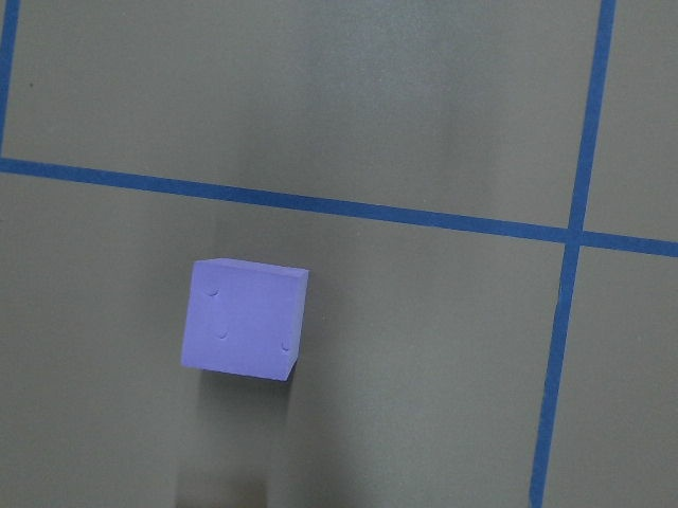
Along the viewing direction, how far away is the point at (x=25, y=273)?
13.2 inches
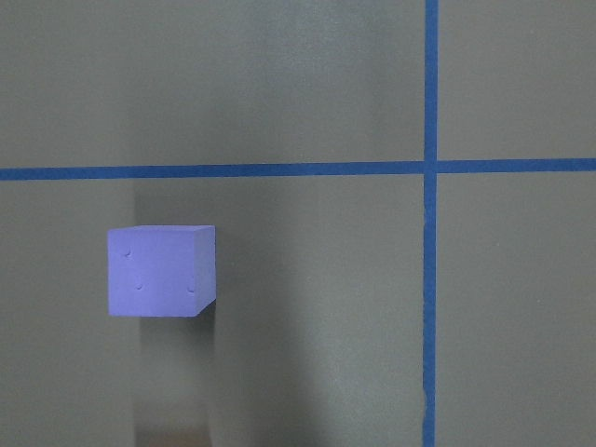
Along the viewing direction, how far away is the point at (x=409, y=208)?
13.5 inches
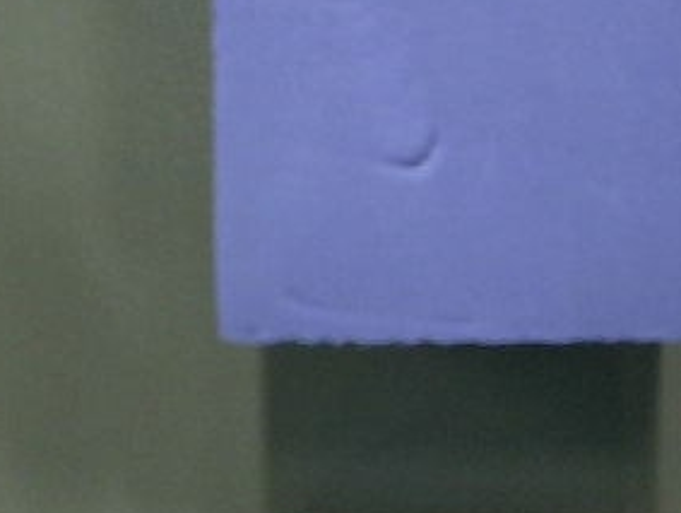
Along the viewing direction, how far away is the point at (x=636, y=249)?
4.6 inches
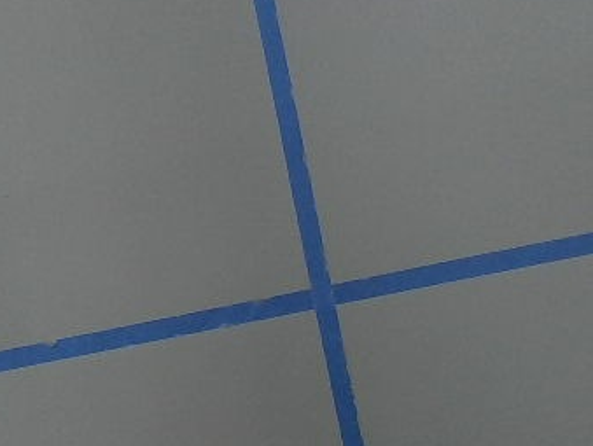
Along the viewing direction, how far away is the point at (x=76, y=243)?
15.5 inches
